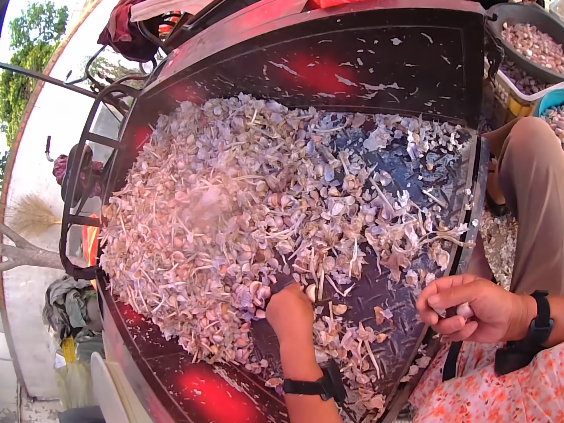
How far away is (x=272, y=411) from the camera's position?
0.355m

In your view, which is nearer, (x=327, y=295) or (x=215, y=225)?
(x=327, y=295)

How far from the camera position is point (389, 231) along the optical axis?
1.134 ft

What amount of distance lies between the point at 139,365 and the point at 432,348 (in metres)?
0.552

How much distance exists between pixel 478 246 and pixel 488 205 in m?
0.340

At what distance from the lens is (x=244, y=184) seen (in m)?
0.500

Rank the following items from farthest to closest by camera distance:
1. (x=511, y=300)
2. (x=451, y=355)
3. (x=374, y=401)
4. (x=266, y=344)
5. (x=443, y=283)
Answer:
1. (x=266, y=344)
2. (x=374, y=401)
3. (x=451, y=355)
4. (x=443, y=283)
5. (x=511, y=300)

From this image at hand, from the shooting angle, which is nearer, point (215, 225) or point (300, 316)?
point (300, 316)

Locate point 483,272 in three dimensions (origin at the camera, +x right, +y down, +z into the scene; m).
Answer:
(0.384, 0.113, 0.341)

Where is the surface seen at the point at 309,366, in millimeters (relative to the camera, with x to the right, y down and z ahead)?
(36, 225, 305)

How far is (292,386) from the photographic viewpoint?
283mm

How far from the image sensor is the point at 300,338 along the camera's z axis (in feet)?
1.084

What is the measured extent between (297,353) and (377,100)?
42.2 cm

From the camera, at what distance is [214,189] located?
476mm

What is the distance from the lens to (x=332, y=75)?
1.087ft

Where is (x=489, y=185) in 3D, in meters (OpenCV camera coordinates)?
(0.584, -0.086, 0.509)

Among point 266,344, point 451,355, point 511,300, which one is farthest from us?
point 266,344

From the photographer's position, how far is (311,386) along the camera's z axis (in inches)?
11.05

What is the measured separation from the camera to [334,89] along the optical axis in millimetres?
373

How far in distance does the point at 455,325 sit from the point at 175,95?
2.609 feet

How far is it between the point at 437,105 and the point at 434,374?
0.430 metres

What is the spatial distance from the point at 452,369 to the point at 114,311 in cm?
76.0

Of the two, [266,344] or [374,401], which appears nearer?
[374,401]
